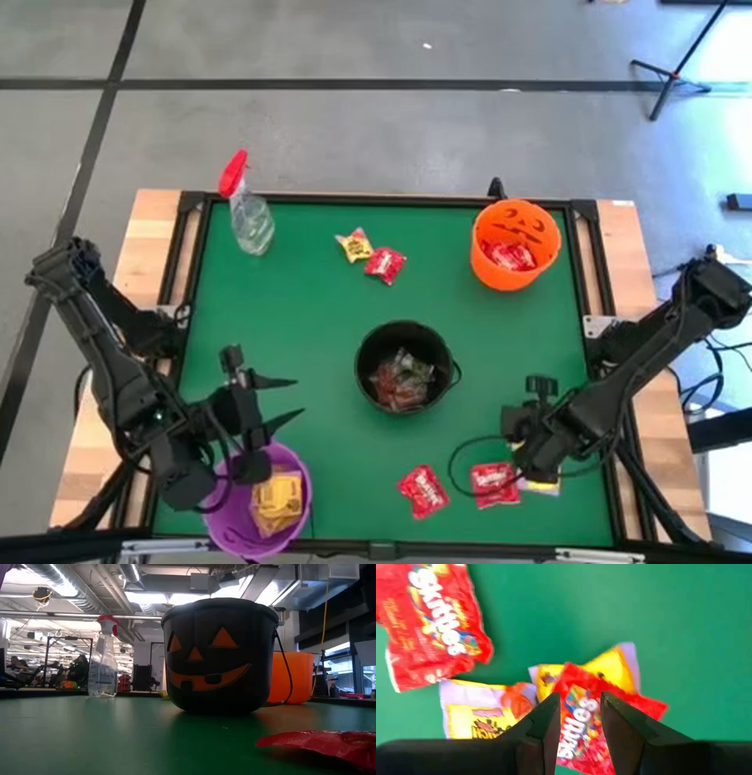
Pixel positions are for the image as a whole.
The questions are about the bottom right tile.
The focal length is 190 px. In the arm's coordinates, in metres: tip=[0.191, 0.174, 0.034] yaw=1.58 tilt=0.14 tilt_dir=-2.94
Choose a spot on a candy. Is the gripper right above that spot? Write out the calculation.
Candy: pixel (585, 713)
Going straight down, the gripper lands at: (581, 693)
Gap right in the picture ≈ 0.003 m
Gap up in the picture ≈ -0.013 m
Picture right, in the arm's axes = (cos(yaw), sin(yaw)) = (cos(1.58), sin(1.58)) = (-0.009, 1.000)
Picture up, in the arm's axes = (-sin(yaw), cos(yaw)) = (-1.000, -0.009)
Move = gap right × picture right + gap up × picture up = 0.003 × (-0.009, 1.000) + (-0.013) × (-1.000, -0.009) = (0.013, 0.003) m
New position = tip + move = (0.191, 0.174) + (0.013, 0.003) = (0.204, 0.177) m
Length of the move = √(0.013² + 0.003²) = 0.013 m
Lined up (within 0.02 m)? 0.013 < 0.02, so yes
